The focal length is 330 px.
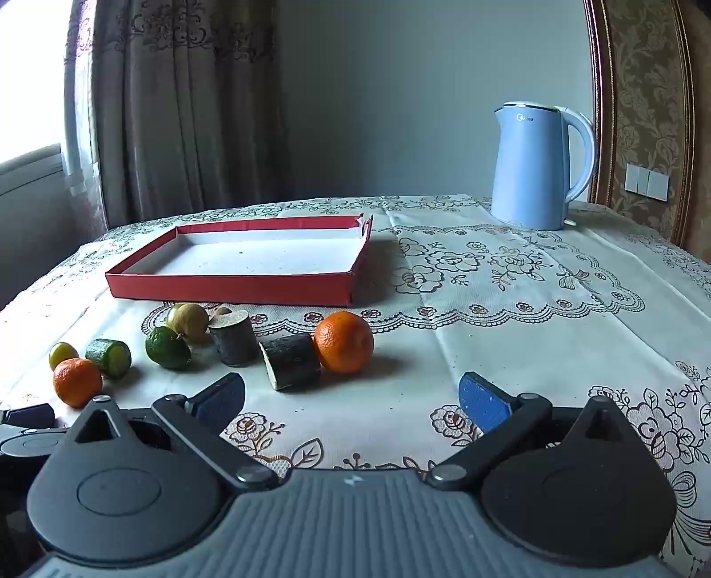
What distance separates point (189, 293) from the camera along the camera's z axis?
325 millimetres

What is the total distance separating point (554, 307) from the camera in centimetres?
29.6

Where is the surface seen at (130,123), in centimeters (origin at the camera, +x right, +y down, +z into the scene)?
(-59.6, -46.3, 65.7)

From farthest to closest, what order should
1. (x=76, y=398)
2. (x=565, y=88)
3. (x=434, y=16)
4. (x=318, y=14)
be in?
(x=318, y=14), (x=434, y=16), (x=565, y=88), (x=76, y=398)

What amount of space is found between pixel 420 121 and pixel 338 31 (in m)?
0.521

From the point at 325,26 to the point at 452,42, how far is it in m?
0.519

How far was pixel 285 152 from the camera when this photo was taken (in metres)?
1.330

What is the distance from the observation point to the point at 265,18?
1.021 m

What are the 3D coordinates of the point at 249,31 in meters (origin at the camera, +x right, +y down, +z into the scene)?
(-0.417, -1.070, 0.983)

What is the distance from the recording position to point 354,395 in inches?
8.32

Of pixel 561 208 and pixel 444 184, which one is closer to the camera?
pixel 561 208

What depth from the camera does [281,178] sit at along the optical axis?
138.1 cm

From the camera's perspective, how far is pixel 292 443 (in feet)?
0.543

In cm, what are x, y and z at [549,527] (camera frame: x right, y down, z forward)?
(3.1, 3.7, 3.6)

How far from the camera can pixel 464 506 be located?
46 mm

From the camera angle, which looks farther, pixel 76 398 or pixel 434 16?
pixel 434 16

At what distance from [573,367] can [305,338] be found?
0.688 ft

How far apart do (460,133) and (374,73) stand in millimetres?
400

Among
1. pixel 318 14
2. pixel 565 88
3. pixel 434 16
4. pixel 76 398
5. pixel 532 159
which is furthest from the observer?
pixel 318 14

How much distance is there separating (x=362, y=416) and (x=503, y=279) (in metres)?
0.254

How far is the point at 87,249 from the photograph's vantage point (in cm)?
56.3

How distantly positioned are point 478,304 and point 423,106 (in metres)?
1.011
